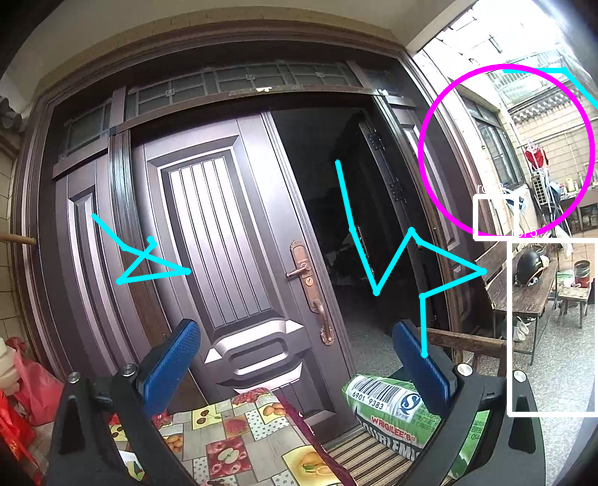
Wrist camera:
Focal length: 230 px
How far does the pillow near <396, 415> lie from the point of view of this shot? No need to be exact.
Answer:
around 47 centimeters
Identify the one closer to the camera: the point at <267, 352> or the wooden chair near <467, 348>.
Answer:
the wooden chair near <467, 348>
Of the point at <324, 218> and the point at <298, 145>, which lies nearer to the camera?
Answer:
the point at <298, 145>
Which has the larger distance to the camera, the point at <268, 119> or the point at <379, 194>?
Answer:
the point at <379, 194>
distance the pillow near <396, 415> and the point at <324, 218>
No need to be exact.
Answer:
around 207 centimeters
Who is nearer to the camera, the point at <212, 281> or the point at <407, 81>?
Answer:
the point at <212, 281>
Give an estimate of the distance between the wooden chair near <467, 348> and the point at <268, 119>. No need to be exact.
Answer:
around 136 centimeters
